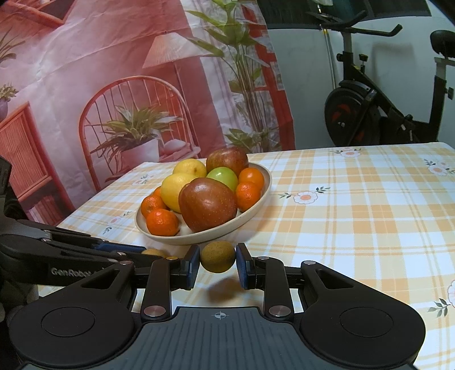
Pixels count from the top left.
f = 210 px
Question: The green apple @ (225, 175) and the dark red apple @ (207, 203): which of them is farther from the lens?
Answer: The green apple.

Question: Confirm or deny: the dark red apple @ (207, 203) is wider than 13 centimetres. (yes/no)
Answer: No.

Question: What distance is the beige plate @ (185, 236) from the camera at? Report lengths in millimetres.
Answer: Approx. 209 millimetres.

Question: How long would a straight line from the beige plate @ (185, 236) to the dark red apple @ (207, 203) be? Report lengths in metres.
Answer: Approx. 0.040 metres.

